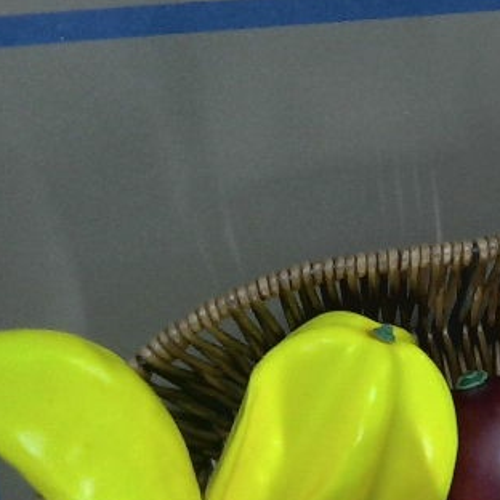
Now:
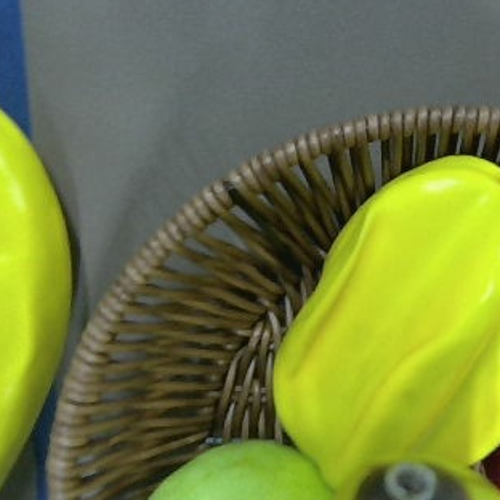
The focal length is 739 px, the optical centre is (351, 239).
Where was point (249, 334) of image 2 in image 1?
hidden
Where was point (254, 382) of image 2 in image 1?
out of view
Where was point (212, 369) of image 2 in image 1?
out of view
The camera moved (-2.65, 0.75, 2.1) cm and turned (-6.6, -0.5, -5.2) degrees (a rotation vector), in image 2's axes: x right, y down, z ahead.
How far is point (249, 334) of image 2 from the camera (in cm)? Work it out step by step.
In image 1: hidden, so can't triangulate
Depth by eye ~ 24.0 cm
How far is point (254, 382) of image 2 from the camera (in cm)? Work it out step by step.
In image 1: out of view, so can't triangulate
Depth by eye ~ 24.4 cm
